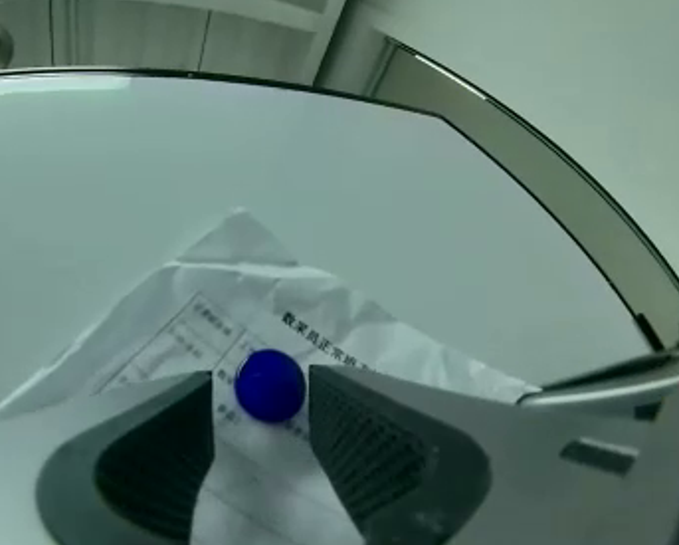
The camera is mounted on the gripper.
Is a blue magnet in the frame?
Answer: Yes
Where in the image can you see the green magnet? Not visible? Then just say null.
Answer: null
Checking: how far is the surface at (476, 90) from my camera right now? Answer in a sentence.
Answer: Its depth is about 50.7 inches.
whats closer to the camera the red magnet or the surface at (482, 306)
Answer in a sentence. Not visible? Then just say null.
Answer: null
